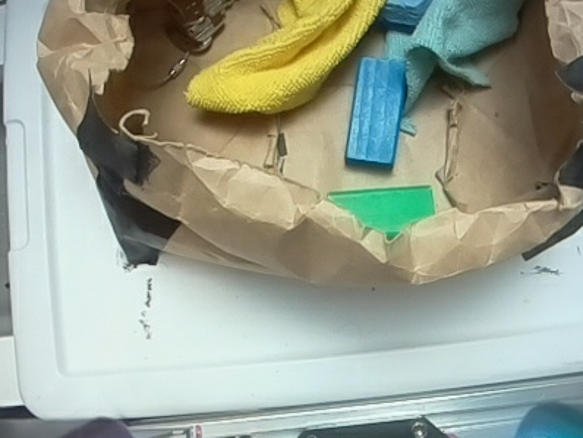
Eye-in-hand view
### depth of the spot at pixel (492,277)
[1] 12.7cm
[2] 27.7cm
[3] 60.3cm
[2] 27.7cm

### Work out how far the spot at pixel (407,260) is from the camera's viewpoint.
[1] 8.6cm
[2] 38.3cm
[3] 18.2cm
[3] 18.2cm

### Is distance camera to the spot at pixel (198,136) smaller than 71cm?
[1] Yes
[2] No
[1] Yes

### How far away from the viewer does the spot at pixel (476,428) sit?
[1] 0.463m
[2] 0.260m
[2] 0.260m

